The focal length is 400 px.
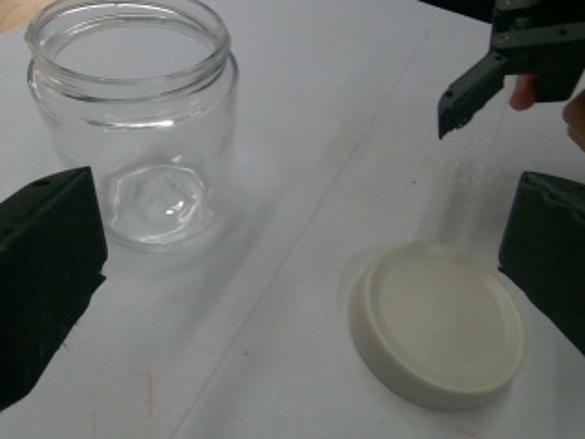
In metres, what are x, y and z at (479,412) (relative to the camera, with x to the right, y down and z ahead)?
(0.088, 0.091, 0.189)

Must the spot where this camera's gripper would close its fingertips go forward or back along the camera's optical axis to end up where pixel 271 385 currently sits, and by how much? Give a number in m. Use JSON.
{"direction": "forward", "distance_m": 0.074}

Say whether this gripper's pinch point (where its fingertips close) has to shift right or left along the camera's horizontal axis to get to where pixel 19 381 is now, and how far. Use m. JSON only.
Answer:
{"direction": "left", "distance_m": 0.045}

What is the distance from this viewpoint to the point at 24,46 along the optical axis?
308mm

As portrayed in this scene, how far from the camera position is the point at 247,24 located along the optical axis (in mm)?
379

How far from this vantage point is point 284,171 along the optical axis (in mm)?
268

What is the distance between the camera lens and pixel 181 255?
21.6 centimetres

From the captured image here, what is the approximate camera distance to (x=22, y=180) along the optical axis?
231 millimetres

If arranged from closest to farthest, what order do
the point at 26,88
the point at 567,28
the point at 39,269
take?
the point at 39,269, the point at 567,28, the point at 26,88

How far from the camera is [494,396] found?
185 millimetres

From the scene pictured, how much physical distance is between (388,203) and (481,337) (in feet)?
0.330

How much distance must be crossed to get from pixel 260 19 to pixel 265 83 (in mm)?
107

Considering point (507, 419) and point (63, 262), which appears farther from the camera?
point (507, 419)

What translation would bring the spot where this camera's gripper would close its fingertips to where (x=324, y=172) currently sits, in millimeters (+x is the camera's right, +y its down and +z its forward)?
(21, -27, 164)

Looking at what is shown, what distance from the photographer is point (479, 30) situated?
455 millimetres

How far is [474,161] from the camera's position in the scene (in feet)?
0.995

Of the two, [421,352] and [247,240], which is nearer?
[421,352]

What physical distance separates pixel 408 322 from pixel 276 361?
2.57 inches

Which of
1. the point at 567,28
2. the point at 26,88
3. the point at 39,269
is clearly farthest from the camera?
the point at 26,88

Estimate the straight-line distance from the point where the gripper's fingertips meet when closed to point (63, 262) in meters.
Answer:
0.058

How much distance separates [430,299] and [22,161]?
252 millimetres

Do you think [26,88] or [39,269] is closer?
[39,269]

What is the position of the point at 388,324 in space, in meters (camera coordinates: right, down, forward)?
(0.045, 0.050, 0.188)

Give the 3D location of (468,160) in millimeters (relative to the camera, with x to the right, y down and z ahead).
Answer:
(133, -45, 304)

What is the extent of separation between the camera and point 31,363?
65mm

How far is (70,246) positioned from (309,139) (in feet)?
0.761

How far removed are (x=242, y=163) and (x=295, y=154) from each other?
3.9 centimetres
